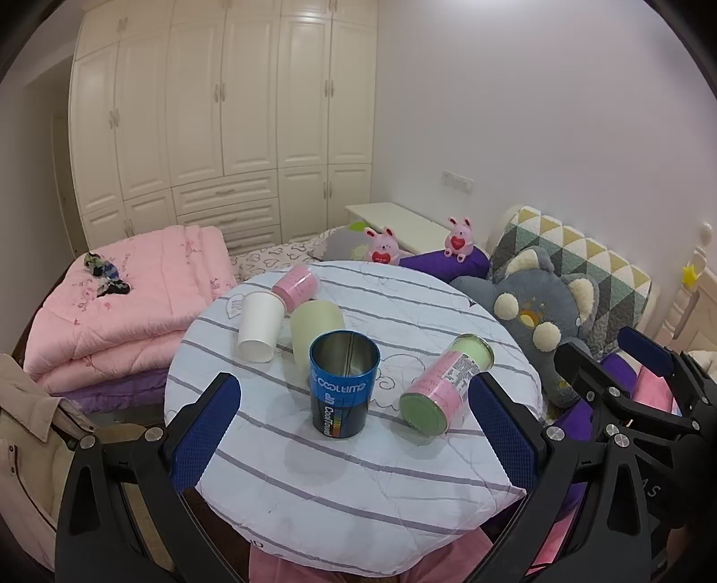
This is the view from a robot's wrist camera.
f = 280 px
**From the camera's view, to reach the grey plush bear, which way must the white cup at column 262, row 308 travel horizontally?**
right

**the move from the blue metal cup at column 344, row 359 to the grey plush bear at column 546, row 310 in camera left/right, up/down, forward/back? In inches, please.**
24.2 to the right, 0.9 up, 16.2 forward

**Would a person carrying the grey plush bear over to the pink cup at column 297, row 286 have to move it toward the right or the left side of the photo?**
left

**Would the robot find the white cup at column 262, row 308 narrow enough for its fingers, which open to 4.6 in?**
Yes.

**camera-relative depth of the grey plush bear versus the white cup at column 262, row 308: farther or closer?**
farther

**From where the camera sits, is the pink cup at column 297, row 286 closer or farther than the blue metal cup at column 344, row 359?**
farther

